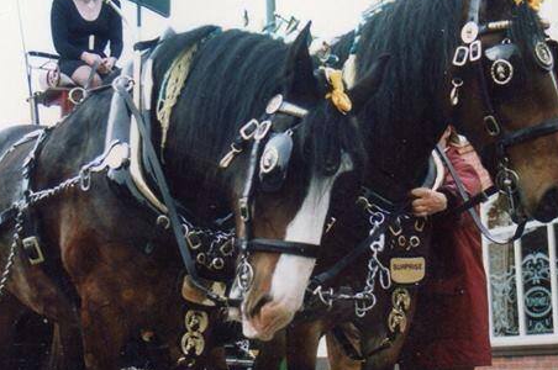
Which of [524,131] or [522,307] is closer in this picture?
[524,131]

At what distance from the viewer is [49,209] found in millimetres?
4698

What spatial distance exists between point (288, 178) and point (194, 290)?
831mm

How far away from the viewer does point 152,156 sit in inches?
161

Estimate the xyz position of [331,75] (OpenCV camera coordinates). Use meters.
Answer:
(0.20, -0.41, 3.70)

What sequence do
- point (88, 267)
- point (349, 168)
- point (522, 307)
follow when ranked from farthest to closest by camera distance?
point (522, 307) > point (88, 267) > point (349, 168)

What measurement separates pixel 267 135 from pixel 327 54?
82 cm

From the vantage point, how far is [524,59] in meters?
3.97

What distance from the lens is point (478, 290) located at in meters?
4.64

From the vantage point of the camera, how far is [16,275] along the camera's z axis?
519 centimetres

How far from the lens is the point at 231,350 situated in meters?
6.77

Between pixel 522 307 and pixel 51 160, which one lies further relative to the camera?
pixel 522 307

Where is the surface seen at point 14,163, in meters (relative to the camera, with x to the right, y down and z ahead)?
(-1.47, -0.12, 5.50)

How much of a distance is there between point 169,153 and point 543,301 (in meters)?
9.93

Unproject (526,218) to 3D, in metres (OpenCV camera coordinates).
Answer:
(1.01, 0.14, 4.00)

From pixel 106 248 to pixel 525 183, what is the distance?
5.69ft

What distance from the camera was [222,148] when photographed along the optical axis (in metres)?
3.95

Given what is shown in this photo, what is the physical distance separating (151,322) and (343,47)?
4.90ft

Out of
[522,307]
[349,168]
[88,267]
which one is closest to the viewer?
[349,168]

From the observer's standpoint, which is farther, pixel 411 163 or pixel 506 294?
pixel 506 294

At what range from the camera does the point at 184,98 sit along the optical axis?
418 centimetres

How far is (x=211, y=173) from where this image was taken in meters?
3.98

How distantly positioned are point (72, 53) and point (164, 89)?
2082mm
